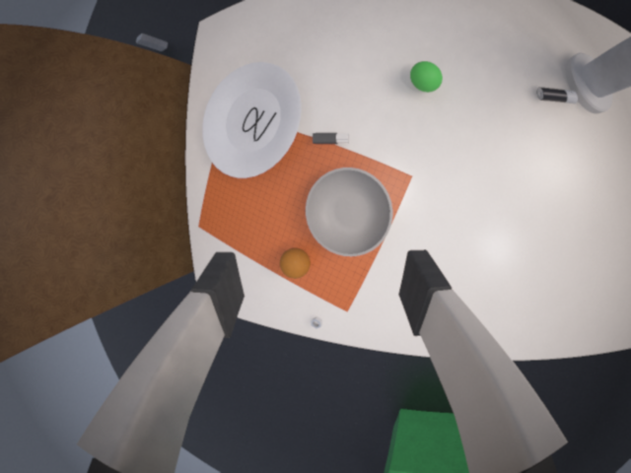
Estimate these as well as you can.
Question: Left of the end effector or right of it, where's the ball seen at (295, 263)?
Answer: Left

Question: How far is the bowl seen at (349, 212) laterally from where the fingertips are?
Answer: 0.038 meters to the right

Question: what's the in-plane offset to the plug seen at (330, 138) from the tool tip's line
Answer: 0.013 meters to the right, 0.034 meters up

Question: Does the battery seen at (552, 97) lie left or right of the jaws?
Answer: Right

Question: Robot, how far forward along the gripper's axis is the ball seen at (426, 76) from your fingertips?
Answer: 0.193 meters

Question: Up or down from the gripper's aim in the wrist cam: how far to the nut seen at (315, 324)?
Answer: 0.236 meters down

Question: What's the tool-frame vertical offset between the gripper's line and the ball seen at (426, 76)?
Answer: 0.118 meters up

